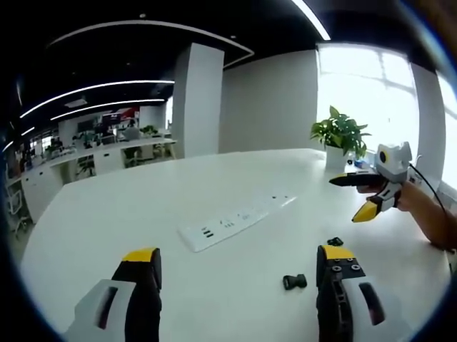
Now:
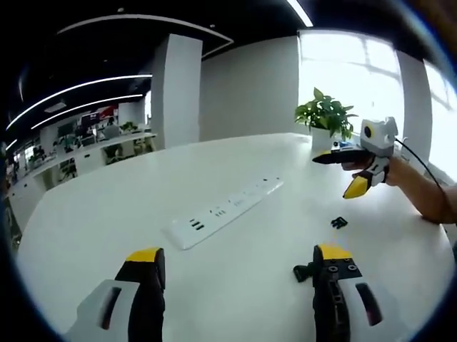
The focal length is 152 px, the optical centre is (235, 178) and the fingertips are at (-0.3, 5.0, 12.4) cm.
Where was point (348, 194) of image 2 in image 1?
[357, 217]
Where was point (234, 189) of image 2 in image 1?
[244, 204]
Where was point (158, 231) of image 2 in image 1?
[173, 234]
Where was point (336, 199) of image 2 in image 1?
[346, 222]
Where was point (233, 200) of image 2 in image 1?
[242, 214]
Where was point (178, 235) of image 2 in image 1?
[191, 239]
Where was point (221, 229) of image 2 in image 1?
[229, 237]
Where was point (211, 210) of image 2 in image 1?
[221, 221]
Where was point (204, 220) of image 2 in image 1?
[214, 229]
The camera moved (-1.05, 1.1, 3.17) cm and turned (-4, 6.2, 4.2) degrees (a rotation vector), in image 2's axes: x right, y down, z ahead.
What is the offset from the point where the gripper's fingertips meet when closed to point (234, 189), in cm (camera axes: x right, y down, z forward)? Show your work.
Same point in image 1: (244, 204)
Lens distortion: small
Without the rotation = (244, 204) rotated by (4, -6.2, -4.2) degrees = (229, 193)
Disparity in x = 229 - 234 = -5 px, too small to triangulate
Depth by eye: about 30.6 cm
Right of the camera = (x - centre x) * depth / focal length = (234 - 235) * 30.6 / 152 = -0.2 cm
Down from the camera = (y - centre y) * depth / focal length = (189 - 178) * 30.6 / 152 = 2.2 cm
Offset = (right, down, depth) - fingertips = (-0.2, 2.2, 30.6) - (-0.3, 5.0, 12.4) = (0.1, -2.8, 18.2) cm
Between the fingers? no
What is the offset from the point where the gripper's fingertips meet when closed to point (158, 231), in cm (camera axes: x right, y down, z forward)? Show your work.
Same point in image 1: (173, 234)
Lens distortion: too large to triangulate
Depth by eye: about 18.6 cm
Right of the camera: about -10.8 cm
Down from the camera: about 7.5 cm
Offset = (right, down, depth) - fingertips = (-10.8, 7.5, 18.6) - (-0.3, 5.0, 12.4) = (-10.5, 2.5, 6.2) cm
Between the fingers? no
